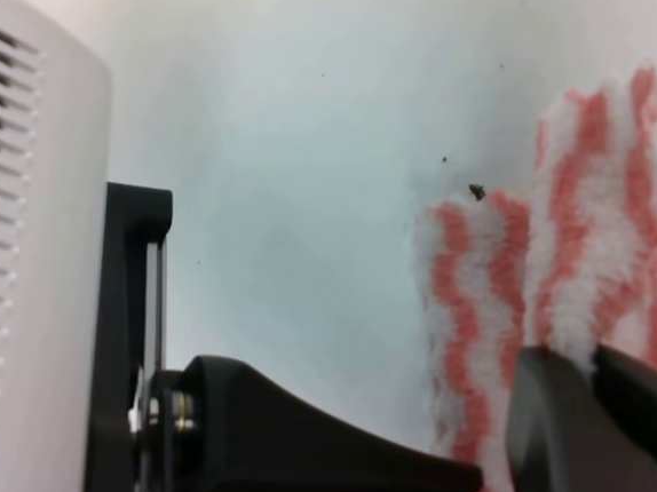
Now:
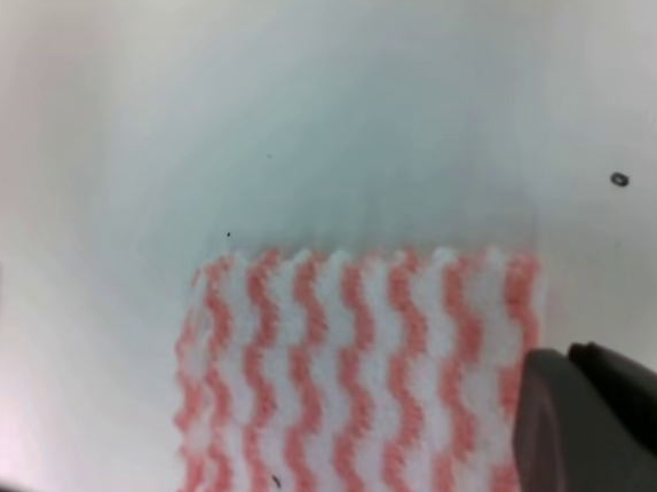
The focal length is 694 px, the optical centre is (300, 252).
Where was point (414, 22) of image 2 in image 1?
out of view
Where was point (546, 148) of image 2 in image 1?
out of view
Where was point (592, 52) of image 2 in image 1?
out of view
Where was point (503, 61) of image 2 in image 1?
out of view
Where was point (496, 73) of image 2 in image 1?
out of view
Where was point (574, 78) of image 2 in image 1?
out of view
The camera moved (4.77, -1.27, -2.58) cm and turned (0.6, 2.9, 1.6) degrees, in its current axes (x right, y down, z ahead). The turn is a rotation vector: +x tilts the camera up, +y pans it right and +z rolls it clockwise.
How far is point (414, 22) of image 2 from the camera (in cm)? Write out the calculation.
In image 1: out of view, so can't triangulate
Depth ≈ 16.5 cm
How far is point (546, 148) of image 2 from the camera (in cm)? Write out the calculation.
In image 1: out of view, so can't triangulate
Depth ≈ 15.3 cm
